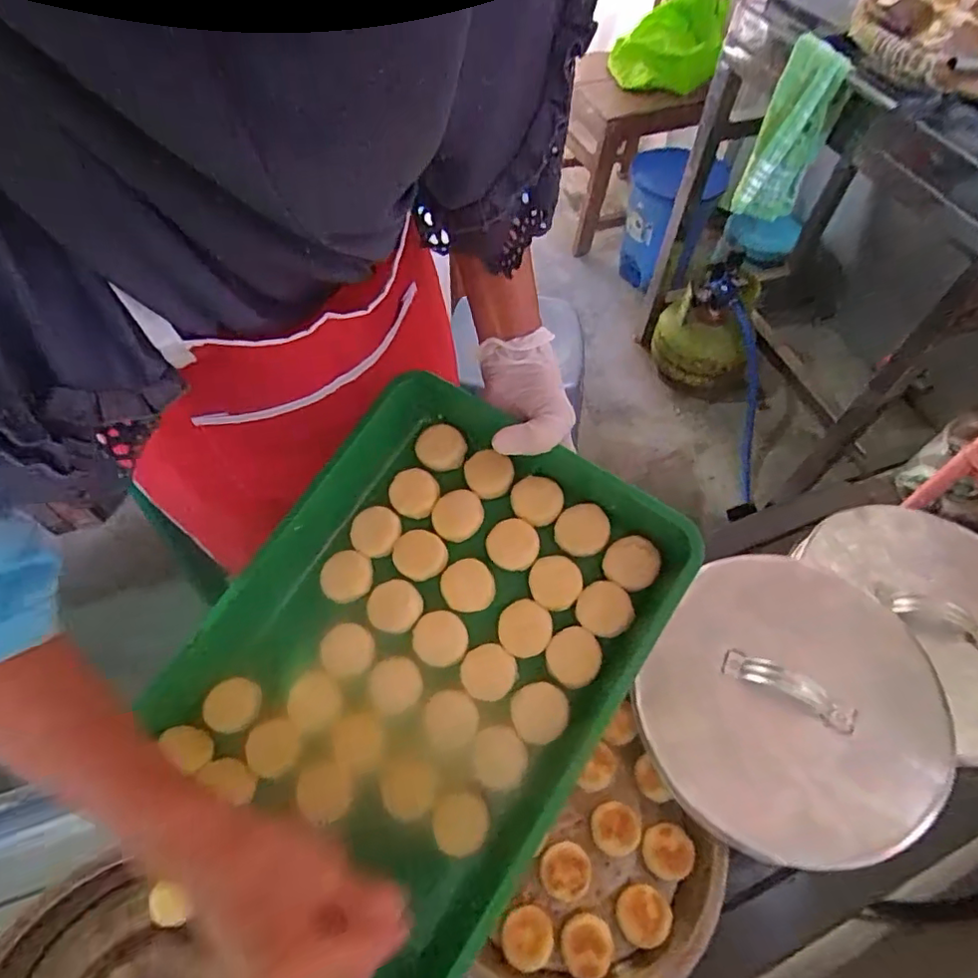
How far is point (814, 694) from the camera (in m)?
0.478
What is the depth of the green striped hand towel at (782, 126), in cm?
95.9
